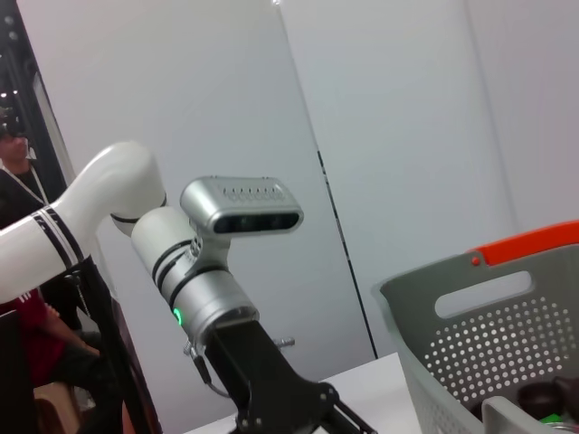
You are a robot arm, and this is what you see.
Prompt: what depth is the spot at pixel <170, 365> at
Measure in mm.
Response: The spot at pixel <170, 365> appears at a camera distance of 929 mm.

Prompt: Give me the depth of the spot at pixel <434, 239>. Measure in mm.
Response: The spot at pixel <434, 239> has a depth from the camera of 927 mm.

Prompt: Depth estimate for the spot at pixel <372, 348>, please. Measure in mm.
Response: The spot at pixel <372, 348> sits 969 mm from the camera.

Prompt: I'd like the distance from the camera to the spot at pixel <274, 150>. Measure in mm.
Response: Relative to the camera, the spot at pixel <274, 150> sits at a depth of 911 mm.

